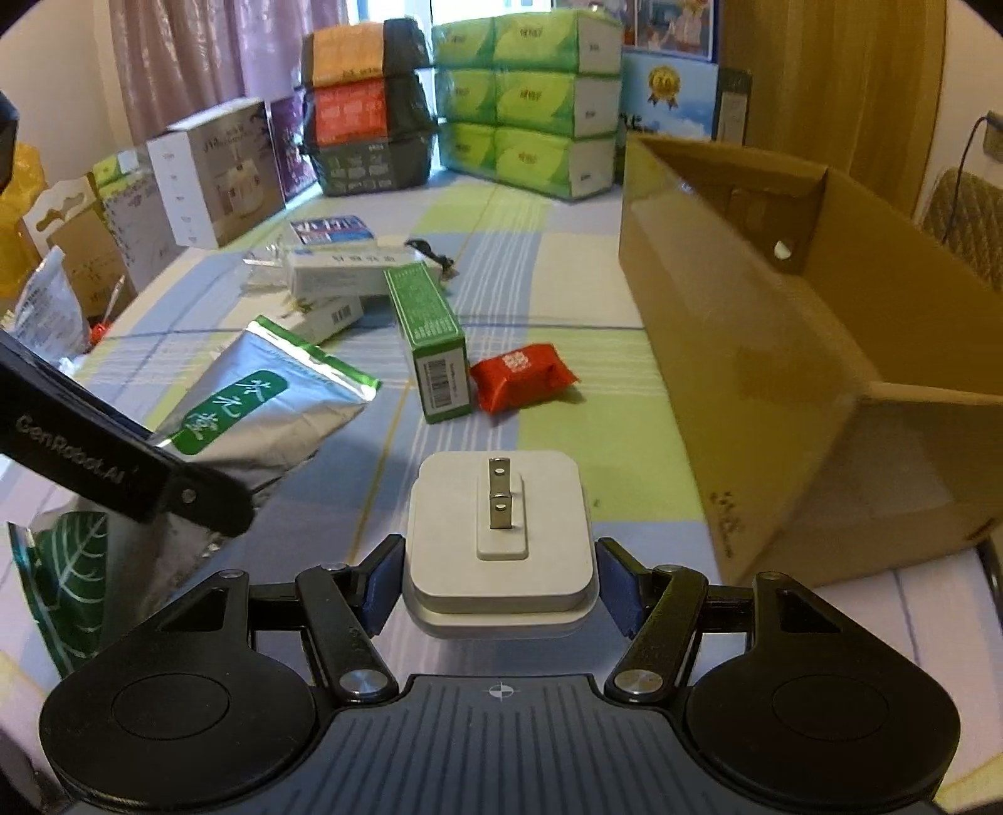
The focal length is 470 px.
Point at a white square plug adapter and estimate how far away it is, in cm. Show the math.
Location: (499, 564)
Edge pixels: (406, 544), (593, 544)
Span in pixels = 593 - 406 = 187 px
Physical span ≈ 5.0 cm
Depth = focal length * physical span / span in pixels = 470 * 5.0 / 187 = 12.6 cm
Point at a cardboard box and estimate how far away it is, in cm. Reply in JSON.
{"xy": [214, 162], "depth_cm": 44.1}
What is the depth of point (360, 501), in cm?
24.4
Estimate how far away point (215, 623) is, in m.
0.072
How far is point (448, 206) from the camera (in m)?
0.538
